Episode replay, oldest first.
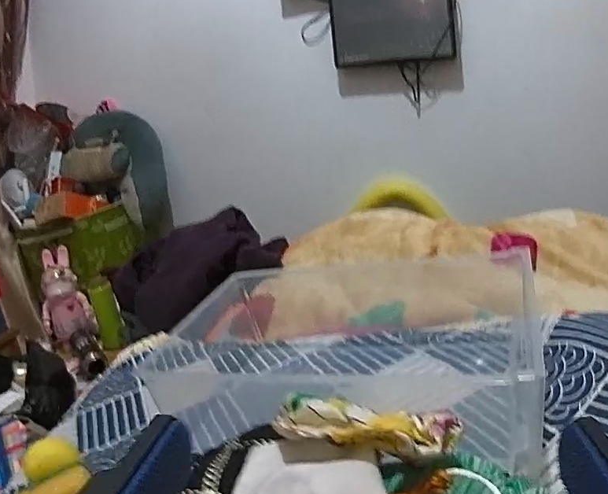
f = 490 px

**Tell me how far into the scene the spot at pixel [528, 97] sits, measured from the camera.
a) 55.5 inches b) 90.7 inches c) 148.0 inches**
a) 55.5 inches

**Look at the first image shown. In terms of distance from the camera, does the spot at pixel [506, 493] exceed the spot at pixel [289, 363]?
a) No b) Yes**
a) No

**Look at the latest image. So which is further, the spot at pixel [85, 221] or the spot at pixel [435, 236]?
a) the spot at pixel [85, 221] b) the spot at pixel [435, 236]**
a) the spot at pixel [85, 221]

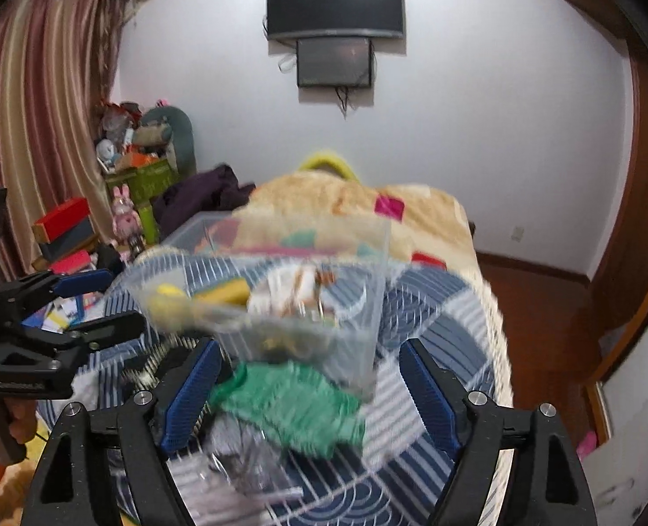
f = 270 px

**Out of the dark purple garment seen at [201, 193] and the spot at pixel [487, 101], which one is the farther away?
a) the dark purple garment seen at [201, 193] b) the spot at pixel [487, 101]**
b) the spot at pixel [487, 101]

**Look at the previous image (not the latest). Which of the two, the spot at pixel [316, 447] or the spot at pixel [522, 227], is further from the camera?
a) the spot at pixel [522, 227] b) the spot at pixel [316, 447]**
a) the spot at pixel [522, 227]

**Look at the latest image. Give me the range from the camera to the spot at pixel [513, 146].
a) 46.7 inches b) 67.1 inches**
a) 46.7 inches

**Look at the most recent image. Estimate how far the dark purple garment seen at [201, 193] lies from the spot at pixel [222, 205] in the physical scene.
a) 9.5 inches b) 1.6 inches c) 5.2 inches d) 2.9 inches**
d) 2.9 inches

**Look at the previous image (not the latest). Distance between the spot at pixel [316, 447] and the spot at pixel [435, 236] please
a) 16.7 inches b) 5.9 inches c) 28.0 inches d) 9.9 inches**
c) 28.0 inches

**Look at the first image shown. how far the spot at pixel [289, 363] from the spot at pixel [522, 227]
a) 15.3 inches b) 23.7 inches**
b) 23.7 inches

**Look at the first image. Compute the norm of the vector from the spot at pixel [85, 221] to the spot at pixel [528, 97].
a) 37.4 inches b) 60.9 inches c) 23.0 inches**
b) 60.9 inches

